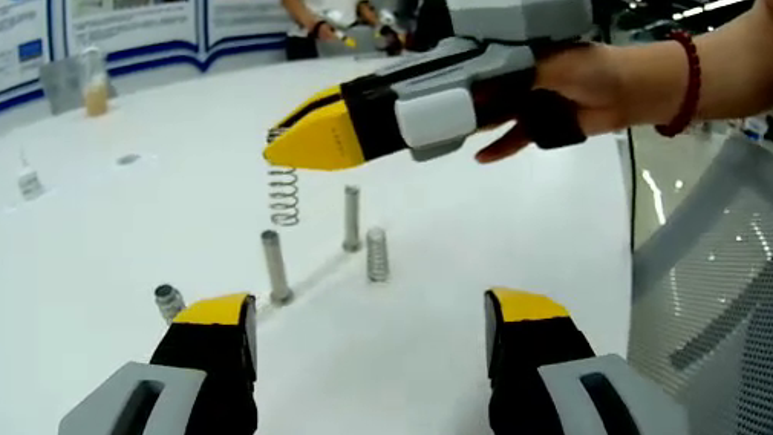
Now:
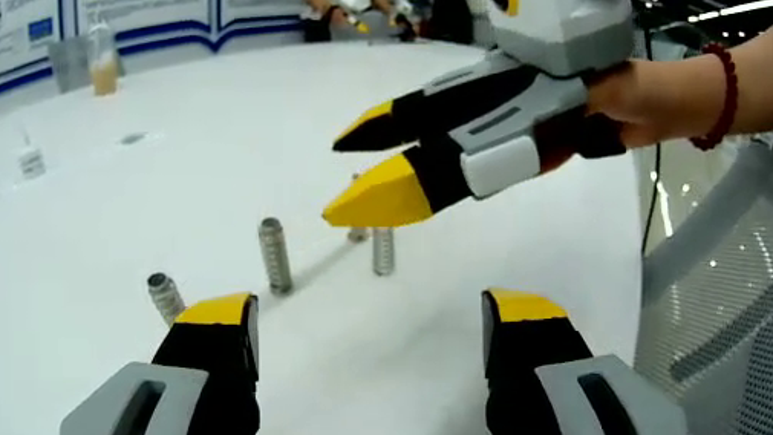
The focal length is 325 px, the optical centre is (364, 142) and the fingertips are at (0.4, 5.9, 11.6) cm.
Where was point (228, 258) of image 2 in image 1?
[227, 269]
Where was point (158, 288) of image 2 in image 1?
[165, 299]
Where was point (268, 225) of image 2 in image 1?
[266, 237]
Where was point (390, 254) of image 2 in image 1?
[384, 260]
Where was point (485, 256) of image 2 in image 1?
[481, 260]
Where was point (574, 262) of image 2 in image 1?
[566, 260]
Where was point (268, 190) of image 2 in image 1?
[263, 205]
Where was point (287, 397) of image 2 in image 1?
[286, 402]
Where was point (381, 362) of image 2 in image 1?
[380, 367]
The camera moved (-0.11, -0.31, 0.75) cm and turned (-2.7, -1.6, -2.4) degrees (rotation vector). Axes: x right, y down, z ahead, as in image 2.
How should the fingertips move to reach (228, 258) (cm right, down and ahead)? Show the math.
Match in image 1: (227, 269)
Lens distortion: too large to triangulate
Depth by eye ≈ 22.1 cm
Right of the camera ≈ -10.3 cm
Down from the camera ≈ 8.8 cm
Offset = (right, down, depth) - fingertips = (-10.3, 8.8, 22.1) - (0.4, 5.9, 11.6) = (-10.7, 2.9, 10.5) cm
Would the fingertips close on that exact spot? no
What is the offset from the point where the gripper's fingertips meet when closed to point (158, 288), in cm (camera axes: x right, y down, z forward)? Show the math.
Match in image 1: (165, 299)
Lens distortion: too large to triangulate
Depth by eye ≈ 12.2 cm
Right of the camera ≈ -9.9 cm
Down from the camera ≈ 7.1 cm
Offset = (right, down, depth) - fingertips = (-9.9, 7.1, 12.2) - (0.4, 5.9, 11.6) = (-10.3, 1.2, 0.6) cm
Would the fingertips close on that exact spot? no
